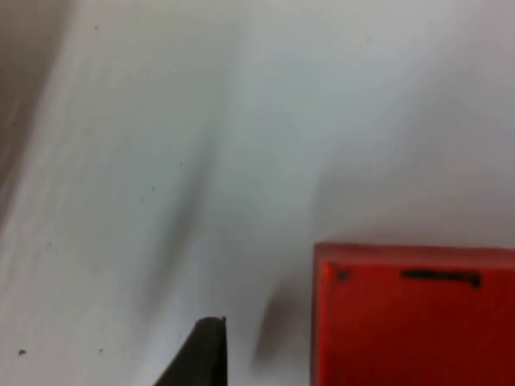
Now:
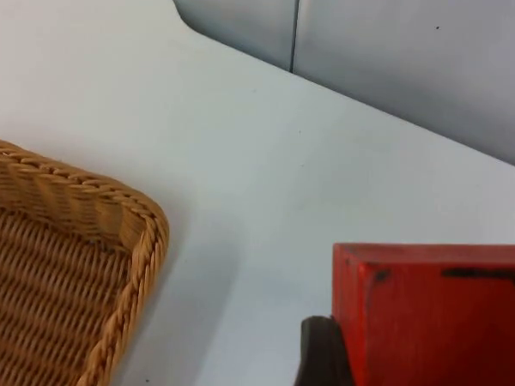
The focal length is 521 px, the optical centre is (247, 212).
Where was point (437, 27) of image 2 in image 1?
out of view
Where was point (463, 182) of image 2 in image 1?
out of view
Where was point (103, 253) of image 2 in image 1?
out of view
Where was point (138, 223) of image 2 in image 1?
out of view
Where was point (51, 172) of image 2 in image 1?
out of view
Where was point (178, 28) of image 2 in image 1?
out of view
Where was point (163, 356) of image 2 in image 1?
[56, 287]
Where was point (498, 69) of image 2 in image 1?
out of view
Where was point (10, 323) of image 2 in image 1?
out of view
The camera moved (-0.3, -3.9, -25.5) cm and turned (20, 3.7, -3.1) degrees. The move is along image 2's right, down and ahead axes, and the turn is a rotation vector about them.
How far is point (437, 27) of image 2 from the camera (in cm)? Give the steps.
Same point in image 1: out of view, so can't triangulate
Depth ≈ 38.7 cm
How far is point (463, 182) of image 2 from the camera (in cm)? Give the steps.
Same point in image 1: out of view, so can't triangulate
Depth ≈ 42.5 cm
